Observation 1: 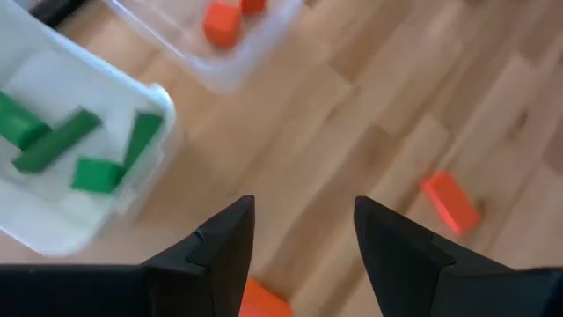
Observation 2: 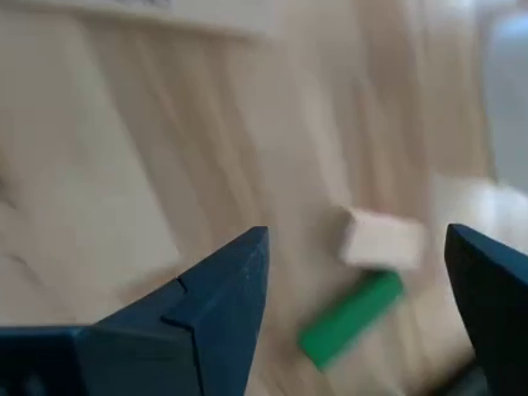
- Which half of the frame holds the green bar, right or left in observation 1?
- Left
